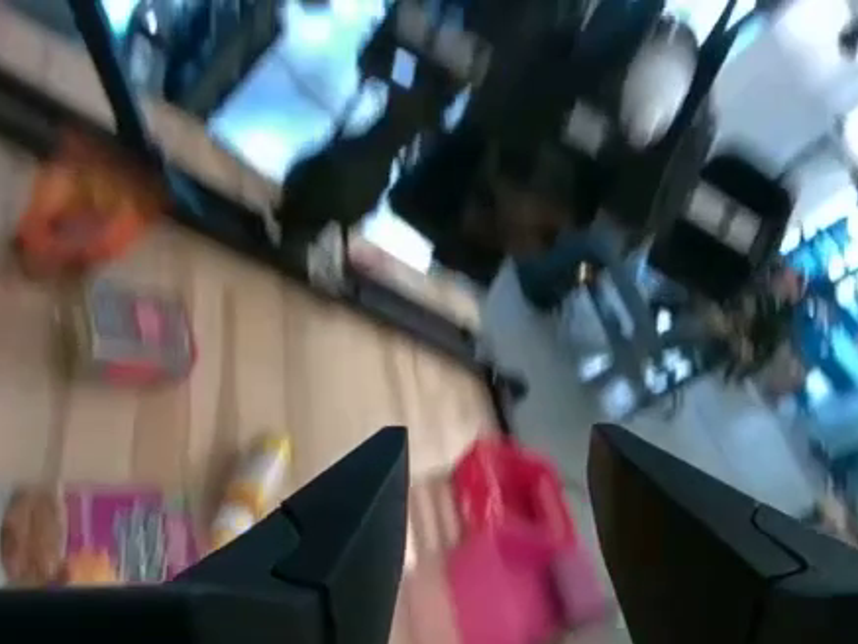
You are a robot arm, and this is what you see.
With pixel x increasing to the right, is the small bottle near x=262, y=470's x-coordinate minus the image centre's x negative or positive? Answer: negative
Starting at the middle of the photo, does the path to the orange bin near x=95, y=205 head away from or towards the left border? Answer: towards
